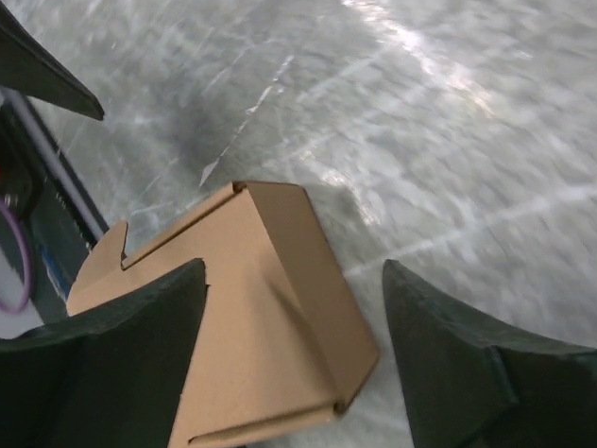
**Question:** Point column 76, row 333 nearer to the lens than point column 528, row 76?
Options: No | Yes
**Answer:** Yes

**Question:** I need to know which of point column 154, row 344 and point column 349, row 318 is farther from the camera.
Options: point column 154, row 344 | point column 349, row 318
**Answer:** point column 349, row 318

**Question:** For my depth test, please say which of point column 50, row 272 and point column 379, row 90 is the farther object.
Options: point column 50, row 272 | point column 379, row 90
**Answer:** point column 50, row 272

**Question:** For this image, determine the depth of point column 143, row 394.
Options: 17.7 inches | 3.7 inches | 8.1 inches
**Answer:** 3.7 inches

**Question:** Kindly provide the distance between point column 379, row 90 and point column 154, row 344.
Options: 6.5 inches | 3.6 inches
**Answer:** 6.5 inches

